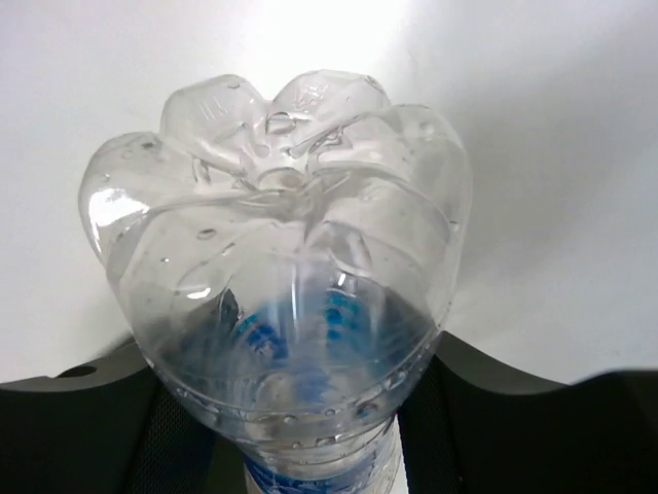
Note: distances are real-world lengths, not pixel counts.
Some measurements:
how far between the spot at pixel (37,372) and the spot at pixel (591,325)
A rough figure will do. The distance separating the spot at pixel (37,372) and the spot at pixel (591,325) is roughly 61 centimetres.
Depth reading at the spot at pixel (560,365)? A rough figure will do. The spot at pixel (560,365) has a depth from the camera of 31 centimetres.
How far away does the spot at pixel (591,325) sit from the point where this was shot? A rough figure will do. The scene depth at the spot at pixel (591,325) is 28 centimetres.
need distance the spot at pixel (560,365) to the spot at pixel (363,78)
A rough figure will do. The direct distance between the spot at pixel (560,365) and the spot at pixel (363,78) works out to 26 centimetres.
How far apart are the spot at pixel (553,343) and the spot at pixel (298,73) in real space, point to point? A rough figure will do. As the crow flies, the spot at pixel (553,343) to the spot at pixel (298,73) is 27 centimetres.
between the spot at pixel (37,372) and the spot at pixel (363,78) which is further from camera Looking at the spot at pixel (37,372) and the spot at pixel (363,78), the one further back is the spot at pixel (37,372).
How far is the spot at pixel (298,73) from where the picture was taken? A rough figure will do. Measured from the camera, the spot at pixel (298,73) is 26 centimetres away.
What distance separates the spot at pixel (553,343) from the camera? A rough figure will do. Looking through the camera, the spot at pixel (553,343) is about 30 centimetres away.
